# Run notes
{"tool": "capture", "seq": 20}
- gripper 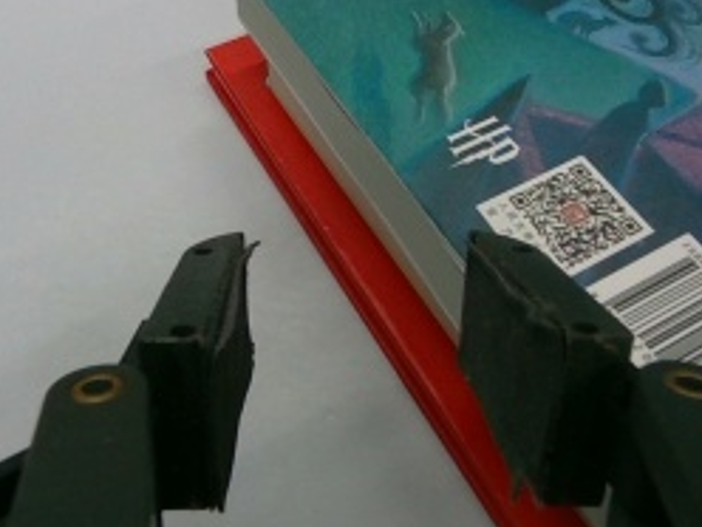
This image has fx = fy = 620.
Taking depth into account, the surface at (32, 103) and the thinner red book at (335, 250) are 11.9 cm apart.
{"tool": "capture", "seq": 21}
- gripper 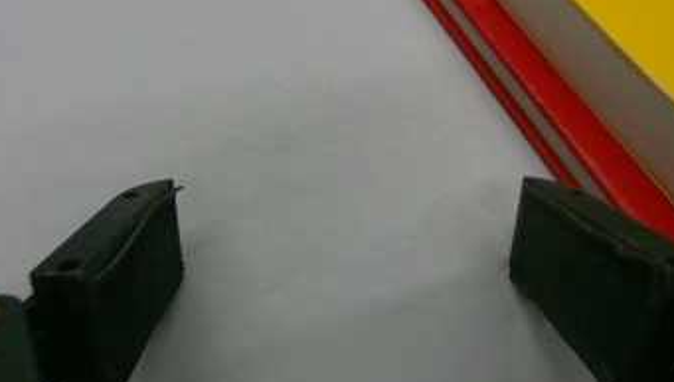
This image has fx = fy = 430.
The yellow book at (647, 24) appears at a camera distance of 10.4 cm.
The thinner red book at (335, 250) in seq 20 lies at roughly 15.6 cm from the camera.
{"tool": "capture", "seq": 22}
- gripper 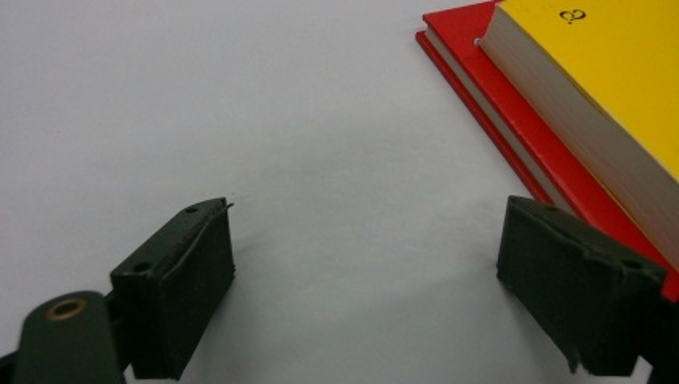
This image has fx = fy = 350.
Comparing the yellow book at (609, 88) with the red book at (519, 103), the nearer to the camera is the yellow book.
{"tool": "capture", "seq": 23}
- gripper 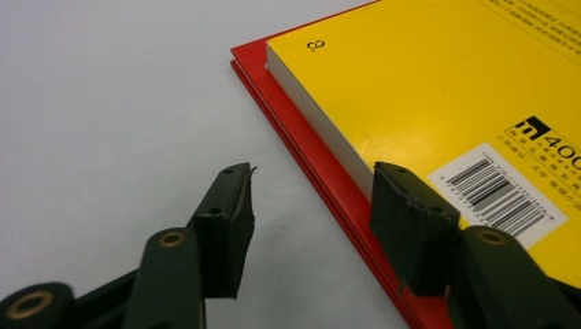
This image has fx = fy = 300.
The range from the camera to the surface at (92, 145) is 14.8 cm.
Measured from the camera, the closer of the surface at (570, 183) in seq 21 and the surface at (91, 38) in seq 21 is the surface at (570, 183) in seq 21.
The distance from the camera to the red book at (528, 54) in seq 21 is 12.2 cm.
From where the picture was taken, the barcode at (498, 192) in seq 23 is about 10.2 cm away.
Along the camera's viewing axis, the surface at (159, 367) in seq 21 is 9.0 cm out.
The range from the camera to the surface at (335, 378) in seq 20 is 14.8 cm.
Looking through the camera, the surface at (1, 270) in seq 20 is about 16.2 cm away.
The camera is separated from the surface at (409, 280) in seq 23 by 7.5 cm.
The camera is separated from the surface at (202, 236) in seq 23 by 7.0 cm.
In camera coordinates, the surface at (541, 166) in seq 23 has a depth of 10.8 cm.
